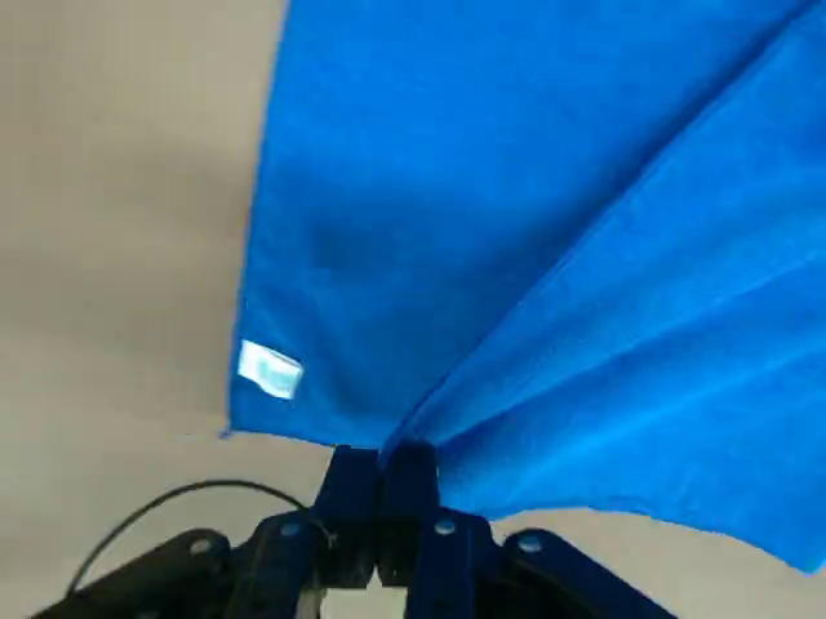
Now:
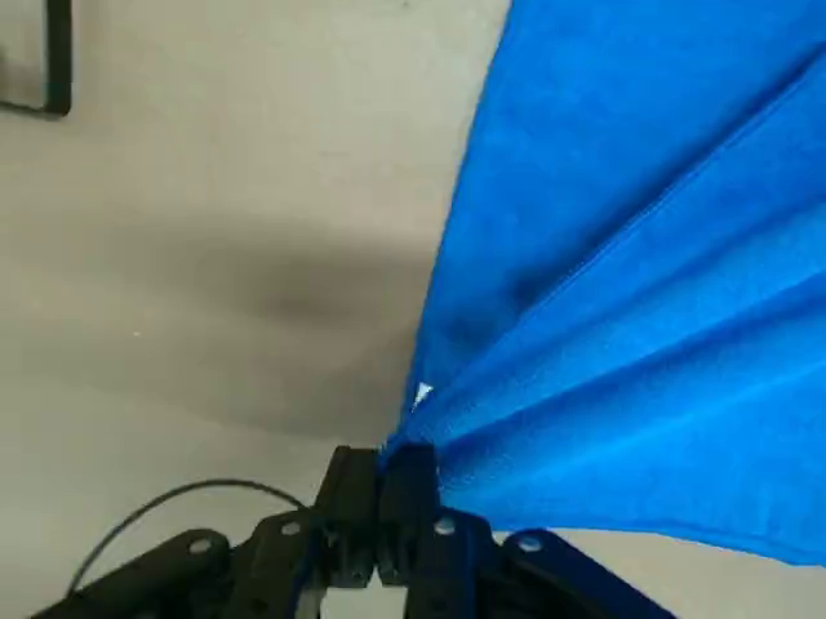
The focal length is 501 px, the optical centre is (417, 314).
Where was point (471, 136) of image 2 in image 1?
[266, 118]
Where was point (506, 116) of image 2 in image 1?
[296, 100]
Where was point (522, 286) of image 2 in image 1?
[327, 259]
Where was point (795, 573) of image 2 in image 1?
[604, 520]
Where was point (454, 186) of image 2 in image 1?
[257, 165]
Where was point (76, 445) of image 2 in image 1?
out of view
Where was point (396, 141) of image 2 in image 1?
[199, 122]
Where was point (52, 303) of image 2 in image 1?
out of view
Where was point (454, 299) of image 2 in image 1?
[267, 269]
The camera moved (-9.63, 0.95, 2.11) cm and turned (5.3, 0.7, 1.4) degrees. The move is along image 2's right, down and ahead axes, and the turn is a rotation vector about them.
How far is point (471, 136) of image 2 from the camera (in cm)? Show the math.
Match in image 1: (266, 118)
Lens distortion: small
With the camera's turn undone = (266, 118) rotated by (-5.3, -0.7, -1.4) degrees = (260, 173)
Parallax in x = 260 - 471 = -211 px
Pixels from centre = 260 - 417 = -157 px
Depth = (focal length * move right - pixels from centre * move ahead) / parallax = (501 * (-9.63) - (-157) * 2.11) / (-211) = (-4824.63 - (-331.27)) / (-211) = -4493.36 / (-211) = 21.3 cm
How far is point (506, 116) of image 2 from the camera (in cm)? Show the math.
Match in image 1: (296, 100)
Lens distortion: small
With the camera's turn undone = (296, 100) rotated by (-5.3, -0.7, -1.4) degrees = (289, 155)
Parallax in x = 289 - 506 = -217 px
Pixels from centre = 289 - 417 = -128 px
Depth = (focal length * move right - pixels from centre * move ahead) / parallax = (501 * (-9.63) - (-128) * 2.11) / (-217) = (-4824.63 - (-270.08)) / (-217) = -4554.55 / (-217) = 21.0 cm
